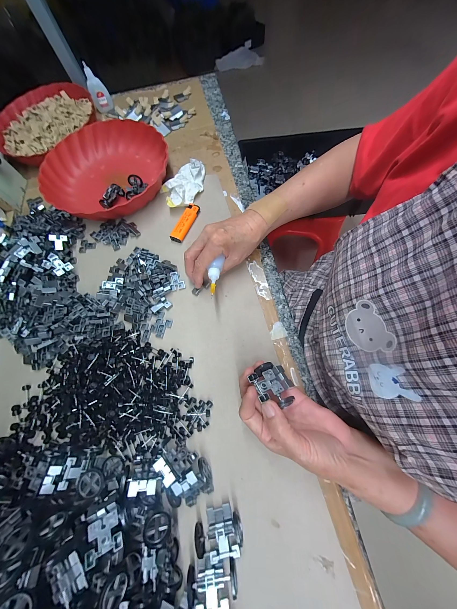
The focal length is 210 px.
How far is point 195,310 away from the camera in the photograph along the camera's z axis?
0.343m

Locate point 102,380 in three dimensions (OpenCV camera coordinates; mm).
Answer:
(-169, 102, 286)

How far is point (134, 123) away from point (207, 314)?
0.433 meters

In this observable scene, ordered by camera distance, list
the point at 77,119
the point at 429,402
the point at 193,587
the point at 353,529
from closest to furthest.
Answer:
1. the point at 429,402
2. the point at 193,587
3. the point at 353,529
4. the point at 77,119

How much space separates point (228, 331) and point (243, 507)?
208mm

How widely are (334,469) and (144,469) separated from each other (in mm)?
211

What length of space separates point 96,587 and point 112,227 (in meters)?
0.466

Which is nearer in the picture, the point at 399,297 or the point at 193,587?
the point at 399,297

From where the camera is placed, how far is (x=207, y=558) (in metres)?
0.229

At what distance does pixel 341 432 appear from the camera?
0.233m

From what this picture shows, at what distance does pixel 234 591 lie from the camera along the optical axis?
0.208 meters

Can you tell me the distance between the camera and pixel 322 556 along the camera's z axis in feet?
0.748

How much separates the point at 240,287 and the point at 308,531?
0.310 m

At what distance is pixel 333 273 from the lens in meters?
0.259

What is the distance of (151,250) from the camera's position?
384 mm

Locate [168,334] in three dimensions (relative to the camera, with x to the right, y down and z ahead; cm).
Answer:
(-9.2, 4.7, 32.7)

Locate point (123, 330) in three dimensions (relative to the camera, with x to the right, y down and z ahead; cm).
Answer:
(-16.1, 4.0, 32.6)

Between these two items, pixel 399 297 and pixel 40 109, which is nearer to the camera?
pixel 399 297

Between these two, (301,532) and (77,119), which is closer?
(301,532)

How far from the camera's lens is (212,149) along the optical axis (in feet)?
1.545

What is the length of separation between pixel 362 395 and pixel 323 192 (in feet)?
0.942

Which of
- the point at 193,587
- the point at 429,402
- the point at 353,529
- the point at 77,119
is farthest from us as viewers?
the point at 77,119

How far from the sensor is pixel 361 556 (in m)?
0.226
